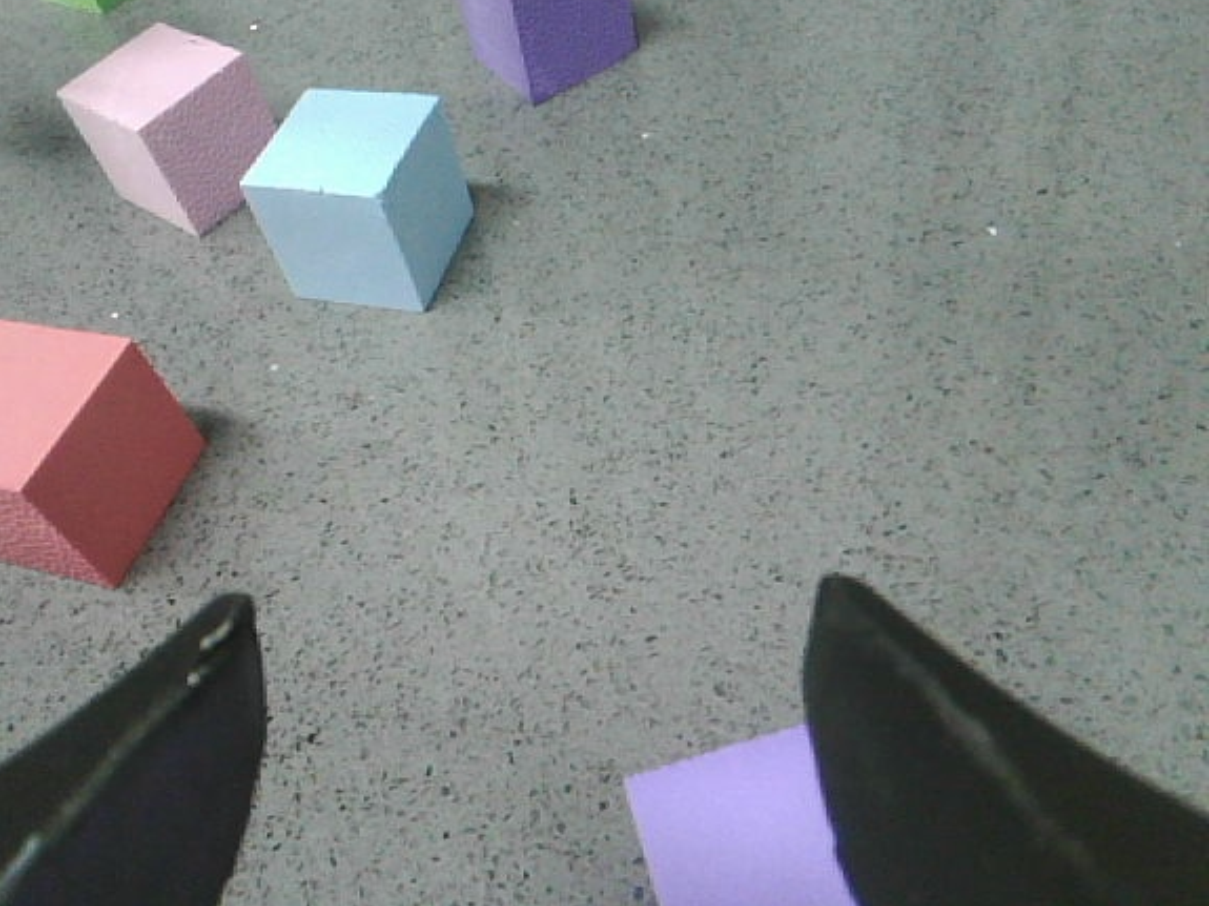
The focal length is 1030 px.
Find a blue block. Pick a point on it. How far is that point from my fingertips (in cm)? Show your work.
Where the fingertips would meet: pixel (556, 663), depth ~ 11.7 cm
Blue block: pixel (356, 188), depth ~ 37.0 cm
Ahead = object depth - fingertip depth = 37.0 - 11.7 = 25.3 cm
Right of the fingertips ~ -6.5 cm
Down from the fingertips ~ -10.0 cm
Distance = sqrt(ahead**2 + right**2 + down**2) = sqrt(25.3**2 + (-6.5)**2 + (-10.0)**2) = 28.0 cm
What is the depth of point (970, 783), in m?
0.078
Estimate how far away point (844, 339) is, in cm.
36.5
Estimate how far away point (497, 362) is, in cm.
38.7
